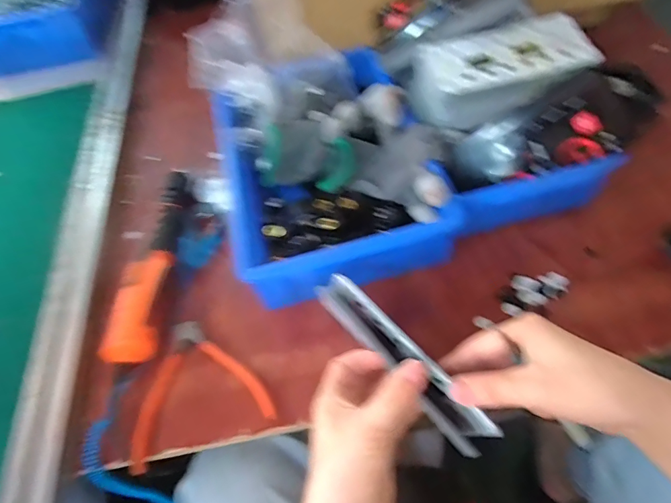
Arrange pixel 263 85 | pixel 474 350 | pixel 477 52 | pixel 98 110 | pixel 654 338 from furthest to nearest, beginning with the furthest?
1. pixel 98 110
2. pixel 263 85
3. pixel 477 52
4. pixel 654 338
5. pixel 474 350

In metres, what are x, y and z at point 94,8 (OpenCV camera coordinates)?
(-0.383, -0.386, 0.659)

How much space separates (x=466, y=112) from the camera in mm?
408

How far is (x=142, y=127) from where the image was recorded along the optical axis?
23.99 inches

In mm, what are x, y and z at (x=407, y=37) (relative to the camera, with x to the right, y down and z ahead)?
(77, -228, 443)

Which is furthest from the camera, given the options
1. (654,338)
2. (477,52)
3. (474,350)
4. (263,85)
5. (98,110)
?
(98,110)

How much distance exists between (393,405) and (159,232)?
314 mm

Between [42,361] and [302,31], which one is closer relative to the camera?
[42,361]

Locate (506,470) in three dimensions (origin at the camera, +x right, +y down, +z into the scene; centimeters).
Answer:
(27.2, 34.7, 65.9)

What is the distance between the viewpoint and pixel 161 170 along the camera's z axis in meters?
0.574

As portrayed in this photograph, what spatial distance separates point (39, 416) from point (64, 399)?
2.1cm

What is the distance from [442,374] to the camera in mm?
287

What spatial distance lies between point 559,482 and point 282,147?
0.606m

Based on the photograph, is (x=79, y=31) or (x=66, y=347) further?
(x=79, y=31)

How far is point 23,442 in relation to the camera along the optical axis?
1.147 feet

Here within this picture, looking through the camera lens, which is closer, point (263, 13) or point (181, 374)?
point (181, 374)

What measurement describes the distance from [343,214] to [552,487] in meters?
0.522

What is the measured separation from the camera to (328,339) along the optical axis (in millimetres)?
396

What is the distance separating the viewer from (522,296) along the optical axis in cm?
40.1

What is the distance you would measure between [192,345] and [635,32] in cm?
71.8

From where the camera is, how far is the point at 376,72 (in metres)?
0.482

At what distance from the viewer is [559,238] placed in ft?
1.399

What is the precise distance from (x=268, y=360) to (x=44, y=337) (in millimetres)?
219
